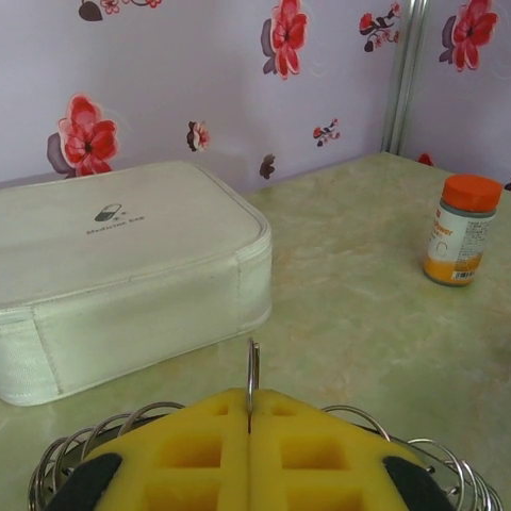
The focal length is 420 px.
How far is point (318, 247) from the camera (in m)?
0.519
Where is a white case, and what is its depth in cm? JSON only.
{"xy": [92, 279], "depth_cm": 30.8}
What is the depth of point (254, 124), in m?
0.649
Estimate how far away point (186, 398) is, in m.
0.326
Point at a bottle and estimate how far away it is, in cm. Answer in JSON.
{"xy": [471, 197], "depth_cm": 39.5}
